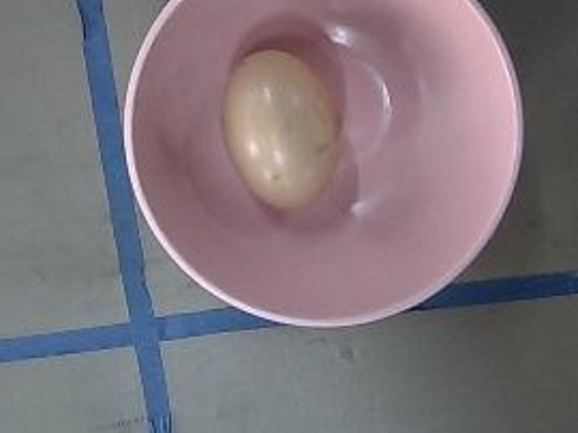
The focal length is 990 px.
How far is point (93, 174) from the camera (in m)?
0.40
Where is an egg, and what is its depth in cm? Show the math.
Pixel: (281, 123)
Opposite edges: (281, 52), (281, 208)
Size in the image = 208 - 52 = 156 px
Physical size ~ 5.7 cm
Depth = focal length * physical size / size in the image = 990 * 5.7 / 156 = 36.2 cm
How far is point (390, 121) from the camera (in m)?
0.38
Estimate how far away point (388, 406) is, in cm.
40.9
